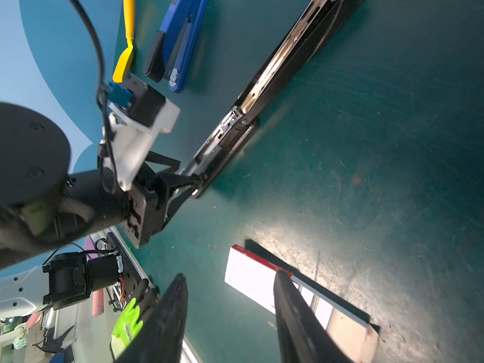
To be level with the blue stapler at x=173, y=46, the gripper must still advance 293 mm.
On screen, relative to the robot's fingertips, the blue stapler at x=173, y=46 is higher.
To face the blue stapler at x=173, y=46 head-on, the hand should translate 77 mm to the left and 101 mm up.
